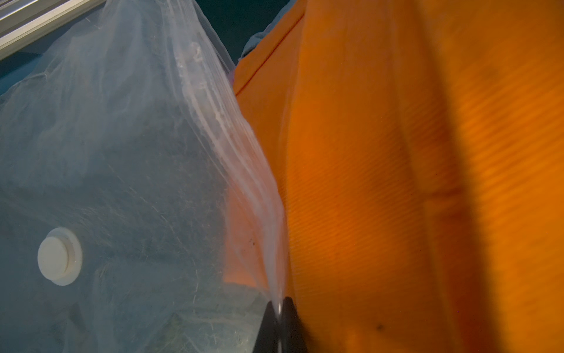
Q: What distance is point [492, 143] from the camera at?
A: 0.045 metres
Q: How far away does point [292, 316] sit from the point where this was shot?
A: 0.077 metres
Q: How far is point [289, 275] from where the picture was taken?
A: 0.112 metres
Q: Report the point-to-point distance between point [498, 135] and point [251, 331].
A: 0.189 metres
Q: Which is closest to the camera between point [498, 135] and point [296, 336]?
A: point [498, 135]
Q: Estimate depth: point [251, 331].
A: 0.165 metres
